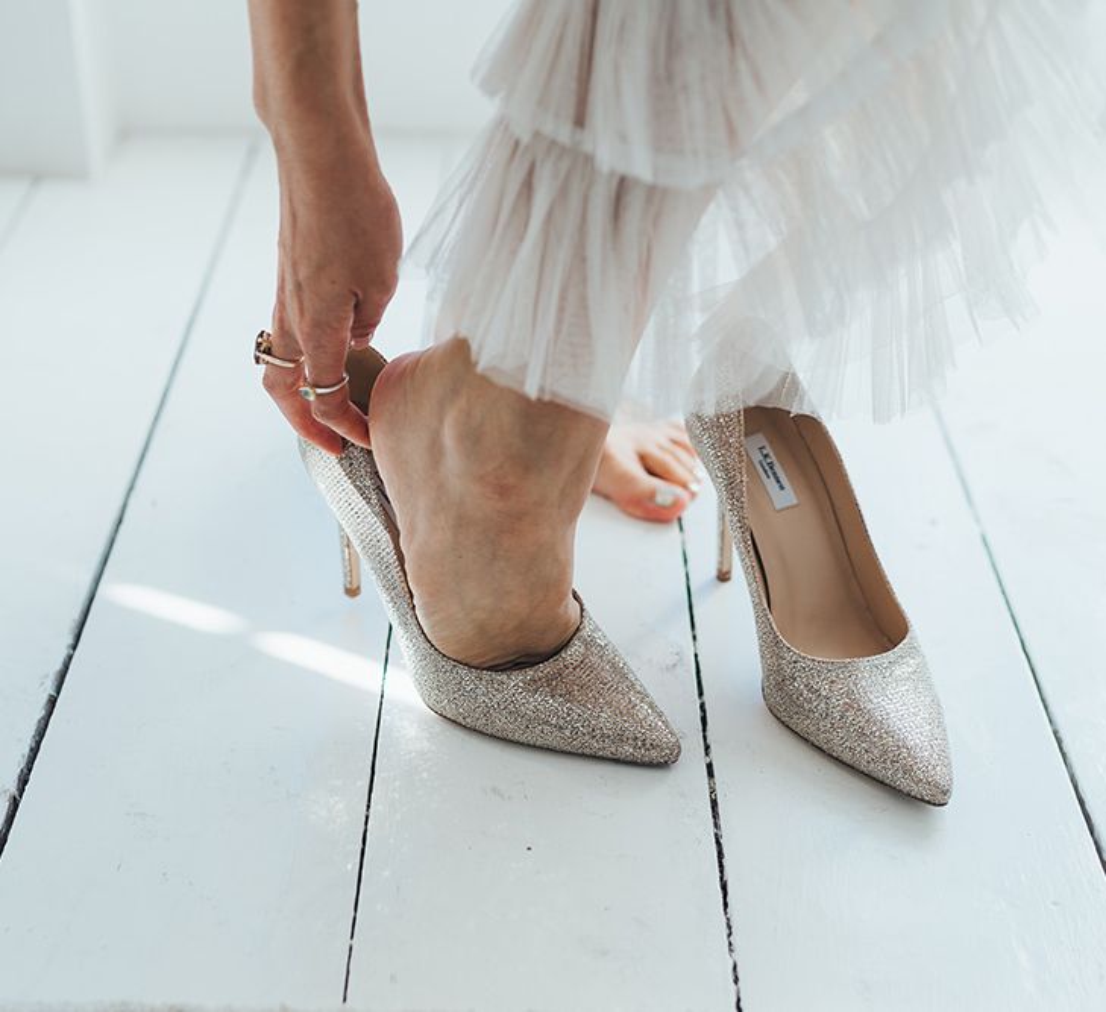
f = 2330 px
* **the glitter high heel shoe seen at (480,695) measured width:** 8.3 centimetres
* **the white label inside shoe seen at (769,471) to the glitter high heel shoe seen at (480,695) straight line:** 19.4 centimetres
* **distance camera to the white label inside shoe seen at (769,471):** 113.2 centimetres
